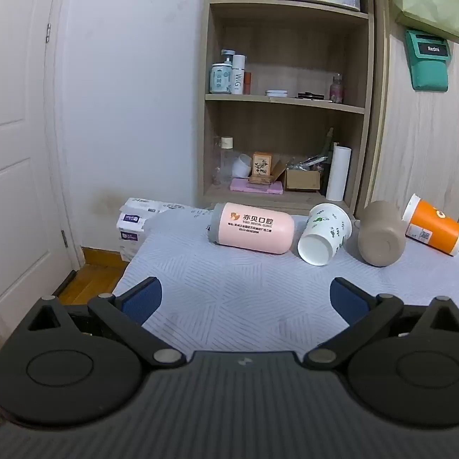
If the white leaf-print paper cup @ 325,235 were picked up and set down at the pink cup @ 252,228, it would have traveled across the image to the left.
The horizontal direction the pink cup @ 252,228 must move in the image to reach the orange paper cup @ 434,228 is right.
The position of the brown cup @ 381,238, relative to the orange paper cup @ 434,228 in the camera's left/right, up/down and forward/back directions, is 16.0 centimeters left, 1.0 centimeters down and 5.9 centimeters back.
